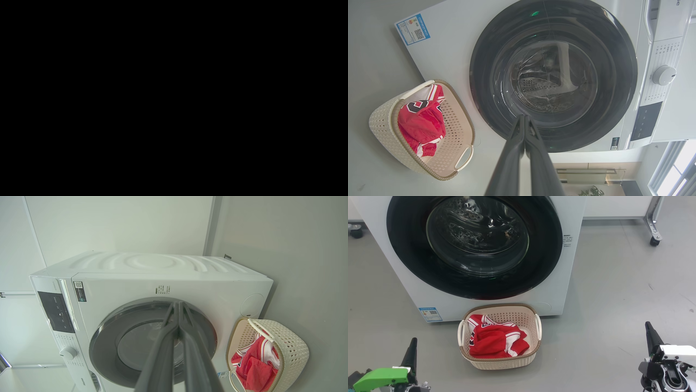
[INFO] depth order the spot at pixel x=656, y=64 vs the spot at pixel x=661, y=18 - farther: the spot at pixel x=656, y=64
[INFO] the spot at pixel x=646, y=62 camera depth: 0.362 m
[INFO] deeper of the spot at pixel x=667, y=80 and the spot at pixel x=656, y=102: the spot at pixel x=656, y=102
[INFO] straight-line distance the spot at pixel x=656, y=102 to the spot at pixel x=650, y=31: 0.246 m
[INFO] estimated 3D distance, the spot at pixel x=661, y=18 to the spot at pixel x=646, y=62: 0.111 m
